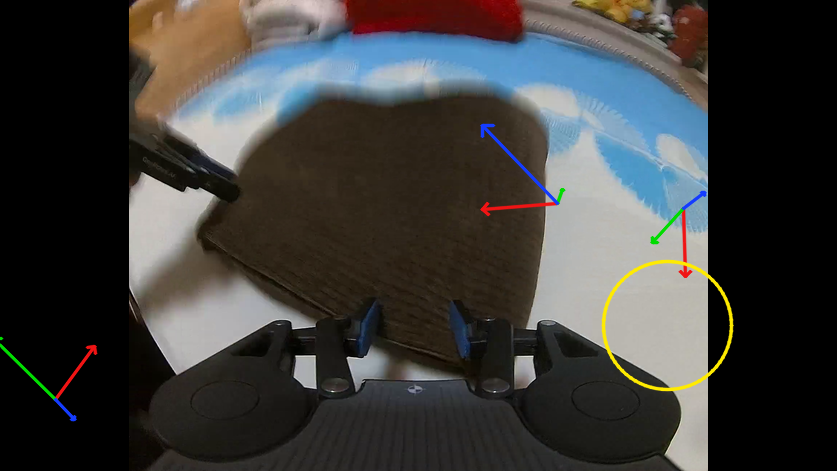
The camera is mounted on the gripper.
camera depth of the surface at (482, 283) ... 17.5 cm
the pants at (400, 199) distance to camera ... 21.6 cm
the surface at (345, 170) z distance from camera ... 24.1 cm
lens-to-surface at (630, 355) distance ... 17.5 cm
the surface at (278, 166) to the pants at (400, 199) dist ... 14.9 cm
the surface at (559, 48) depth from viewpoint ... 63.4 cm
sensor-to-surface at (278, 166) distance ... 25.6 cm
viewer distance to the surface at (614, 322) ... 19.6 cm
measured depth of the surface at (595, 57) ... 61.4 cm
